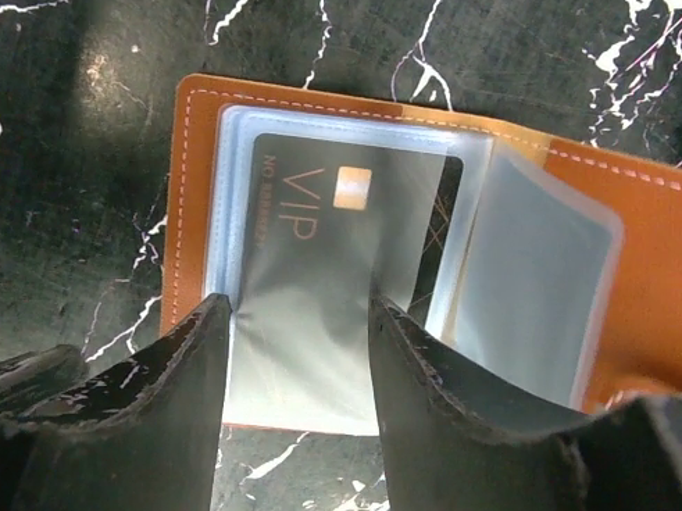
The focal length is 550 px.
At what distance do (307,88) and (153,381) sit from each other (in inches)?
3.44

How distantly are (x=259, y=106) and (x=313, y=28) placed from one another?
2.4cm

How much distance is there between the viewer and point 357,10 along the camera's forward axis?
137 millimetres

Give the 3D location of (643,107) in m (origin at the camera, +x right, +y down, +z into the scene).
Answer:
(0.086, -0.042, 0.159)

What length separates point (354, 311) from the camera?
161 millimetres

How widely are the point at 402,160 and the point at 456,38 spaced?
0.114ft

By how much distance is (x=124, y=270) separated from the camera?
0.494 ft

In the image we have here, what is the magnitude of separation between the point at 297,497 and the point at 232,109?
0.431 ft

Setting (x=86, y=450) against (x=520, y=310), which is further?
(x=520, y=310)

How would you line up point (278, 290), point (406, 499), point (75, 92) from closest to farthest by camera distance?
point (406, 499), point (75, 92), point (278, 290)

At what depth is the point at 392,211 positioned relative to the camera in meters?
0.15

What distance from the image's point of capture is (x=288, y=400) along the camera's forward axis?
6.74 inches

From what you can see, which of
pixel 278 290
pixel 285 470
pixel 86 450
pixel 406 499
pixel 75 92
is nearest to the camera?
pixel 86 450

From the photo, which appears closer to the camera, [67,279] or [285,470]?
[67,279]

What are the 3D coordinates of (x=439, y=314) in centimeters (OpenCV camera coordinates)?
(2.9, 1.7, 16.4)

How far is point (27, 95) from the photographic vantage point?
13.1cm

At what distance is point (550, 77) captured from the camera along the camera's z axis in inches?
5.96

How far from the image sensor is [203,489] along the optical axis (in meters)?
0.11

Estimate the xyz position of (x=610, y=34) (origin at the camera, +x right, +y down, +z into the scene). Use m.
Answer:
(0.073, -0.060, 0.150)

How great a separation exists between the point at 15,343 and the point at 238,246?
0.07 metres

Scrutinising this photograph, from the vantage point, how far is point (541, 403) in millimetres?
79

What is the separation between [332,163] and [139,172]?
5.2 cm

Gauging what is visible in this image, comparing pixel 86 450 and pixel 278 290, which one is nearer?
pixel 86 450
